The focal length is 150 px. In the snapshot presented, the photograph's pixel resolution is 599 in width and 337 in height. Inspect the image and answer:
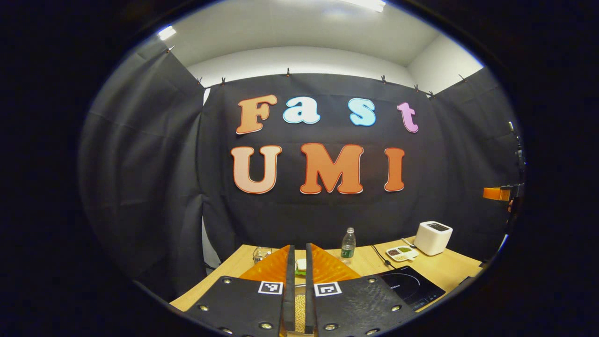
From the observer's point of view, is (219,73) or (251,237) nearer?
(251,237)

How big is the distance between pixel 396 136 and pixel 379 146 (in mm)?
173

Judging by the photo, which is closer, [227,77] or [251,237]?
[251,237]

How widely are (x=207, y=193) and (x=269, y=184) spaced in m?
0.441

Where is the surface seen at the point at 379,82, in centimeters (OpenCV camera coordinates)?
(64.7, -82.6, 89.3)

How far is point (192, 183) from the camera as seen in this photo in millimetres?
760

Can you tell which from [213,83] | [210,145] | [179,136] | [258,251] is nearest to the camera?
[258,251]

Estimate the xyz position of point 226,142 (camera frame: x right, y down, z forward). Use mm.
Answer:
(-493, -218, 897)

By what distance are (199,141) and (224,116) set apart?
11.15 inches

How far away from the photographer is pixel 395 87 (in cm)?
87.5

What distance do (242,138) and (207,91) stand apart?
2.560 feet

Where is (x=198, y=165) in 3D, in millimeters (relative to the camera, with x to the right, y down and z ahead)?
(-716, -42, 871)

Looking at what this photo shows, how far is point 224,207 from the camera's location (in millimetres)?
866

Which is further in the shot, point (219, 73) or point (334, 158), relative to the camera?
point (219, 73)

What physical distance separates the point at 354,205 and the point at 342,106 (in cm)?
70.5

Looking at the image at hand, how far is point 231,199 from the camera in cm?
84.6

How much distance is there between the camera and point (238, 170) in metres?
0.855

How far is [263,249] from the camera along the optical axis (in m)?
0.559

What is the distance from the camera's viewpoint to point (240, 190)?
2.776ft

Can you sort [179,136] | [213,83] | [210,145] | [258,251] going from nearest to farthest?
[258,251], [179,136], [210,145], [213,83]

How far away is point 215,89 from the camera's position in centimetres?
98.0

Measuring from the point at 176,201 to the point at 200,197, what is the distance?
7.43 inches

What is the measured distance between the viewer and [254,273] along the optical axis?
81 mm
